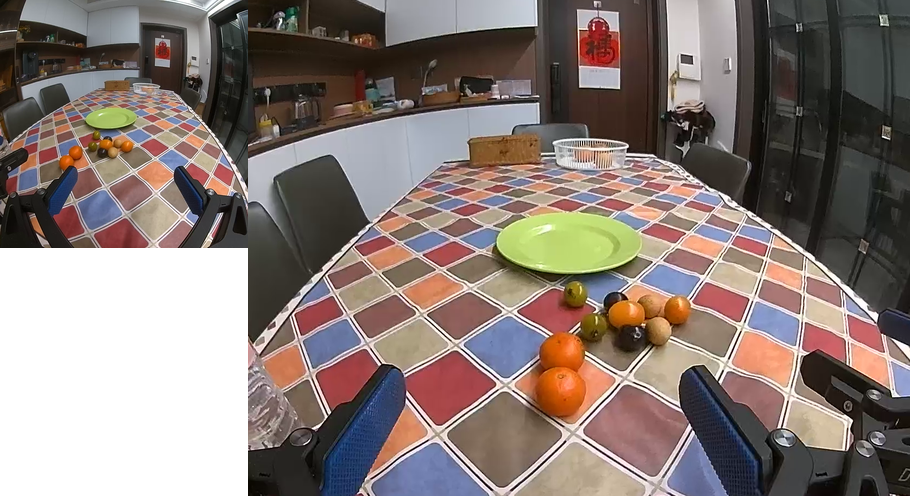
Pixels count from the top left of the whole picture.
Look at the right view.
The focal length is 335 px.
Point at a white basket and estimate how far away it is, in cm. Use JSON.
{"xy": [589, 153], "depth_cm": 98.0}
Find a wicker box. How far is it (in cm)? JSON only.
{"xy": [505, 150], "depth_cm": 111.7}
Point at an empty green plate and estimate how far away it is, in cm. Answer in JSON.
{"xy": [569, 242], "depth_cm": 53.5}
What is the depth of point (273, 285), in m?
0.655
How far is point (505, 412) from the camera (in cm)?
25.9
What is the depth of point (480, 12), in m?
1.620
